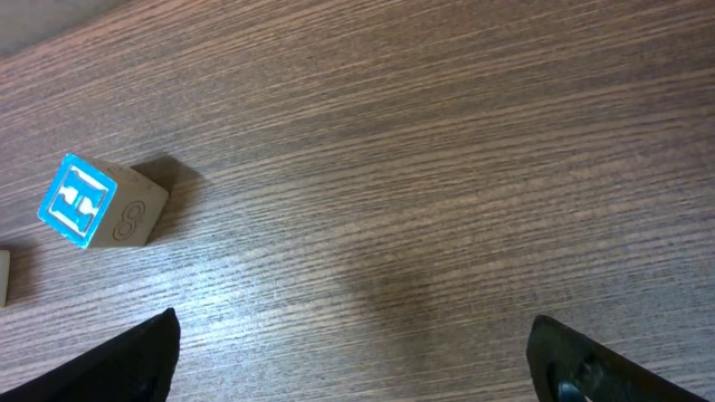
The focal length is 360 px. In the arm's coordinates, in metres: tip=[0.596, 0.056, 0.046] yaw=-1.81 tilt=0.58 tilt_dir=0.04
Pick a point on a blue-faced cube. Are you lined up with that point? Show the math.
Blue-faced cube: pixel (103, 202)
Going straight down, the gripper lands at: (377, 302)
Gap right in the picture ≈ -0.105 m
Gap up in the picture ≈ 0.038 m
Picture right, in the arm's axes = (cos(yaw), sin(yaw)) = (cos(-1.81), sin(-1.81)) = (-0.237, -0.972)
Picture up, in the arm's axes = (-sin(yaw), cos(yaw)) = (0.972, -0.237)
Move = gap right × picture right + gap up × picture up = -0.105 × (-0.237, -0.972) + 0.038 × (0.972, -0.237) = (0.062, 0.093) m
Goal = tip + move = (0.596, 0.056) + (0.062, 0.093) = (0.658, 0.149) m
Length of the move = √(0.062² + 0.093²) = 0.112 m
Lined up (within 0.02 m)? 0.112 ≥ 0.02, so no
